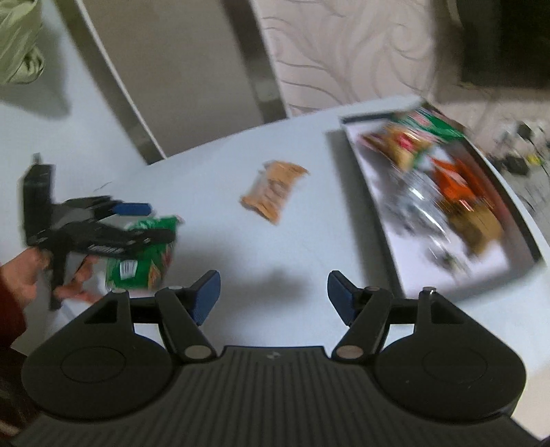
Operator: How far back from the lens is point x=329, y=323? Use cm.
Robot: 22.2 centimeters.
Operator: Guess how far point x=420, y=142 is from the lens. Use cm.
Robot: 27.2 centimeters.
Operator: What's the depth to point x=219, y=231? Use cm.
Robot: 33.6 centimeters.
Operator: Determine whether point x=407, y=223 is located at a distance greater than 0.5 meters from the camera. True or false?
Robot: False.
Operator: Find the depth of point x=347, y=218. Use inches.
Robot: 11.6 inches.
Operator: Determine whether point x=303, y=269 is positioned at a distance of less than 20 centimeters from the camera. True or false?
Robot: False.
